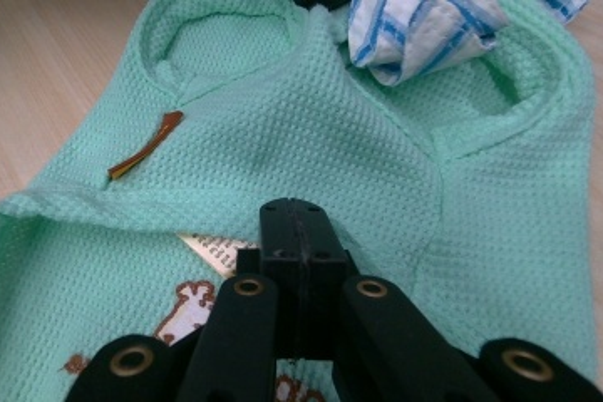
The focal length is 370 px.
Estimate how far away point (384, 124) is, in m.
0.101
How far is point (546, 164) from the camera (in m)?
0.094
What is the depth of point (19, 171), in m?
0.138
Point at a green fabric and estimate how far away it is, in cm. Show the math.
Position in the image: (439, 161)
Opposite edges: (1, 201), (584, 194)
Apparent size = √((584 - 1)² + (201 - 194)²) = 583 px
Physical size ≈ 15.0 cm
Distance from the camera = focal length × physical size / apparent size = 370 × 15.0 / 583 = 9.5 cm
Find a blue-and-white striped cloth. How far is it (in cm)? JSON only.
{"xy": [414, 37], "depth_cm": 12.0}
